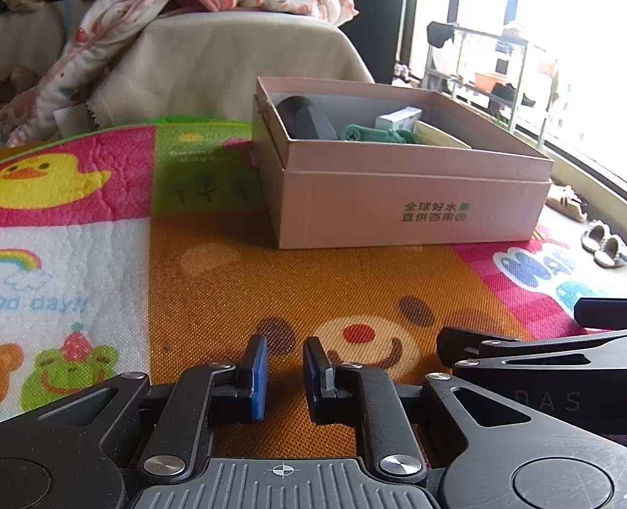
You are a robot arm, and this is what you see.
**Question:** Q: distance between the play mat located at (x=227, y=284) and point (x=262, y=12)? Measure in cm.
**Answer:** My estimate is 41.8 cm.

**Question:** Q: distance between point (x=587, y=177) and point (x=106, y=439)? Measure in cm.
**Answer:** My estimate is 229.4 cm.

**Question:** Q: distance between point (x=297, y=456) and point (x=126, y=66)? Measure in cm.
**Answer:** My estimate is 43.0 cm.

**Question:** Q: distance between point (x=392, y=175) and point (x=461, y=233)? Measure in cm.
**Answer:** My estimate is 7.4 cm.

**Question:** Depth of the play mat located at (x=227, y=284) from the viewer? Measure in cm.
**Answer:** Somewhere near 20.9 cm.

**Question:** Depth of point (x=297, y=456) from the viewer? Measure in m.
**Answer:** Estimated at 0.134 m.

